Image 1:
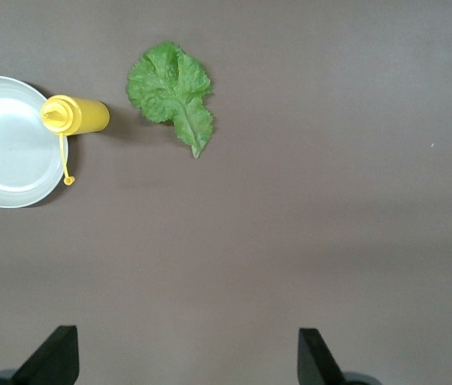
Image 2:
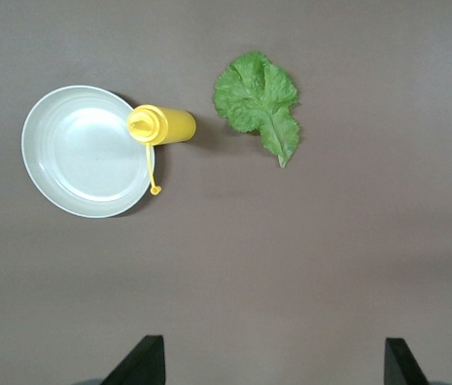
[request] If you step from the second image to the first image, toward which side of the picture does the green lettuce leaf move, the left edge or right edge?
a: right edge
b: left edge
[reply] b
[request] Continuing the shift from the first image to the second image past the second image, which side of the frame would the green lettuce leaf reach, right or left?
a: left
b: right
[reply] b
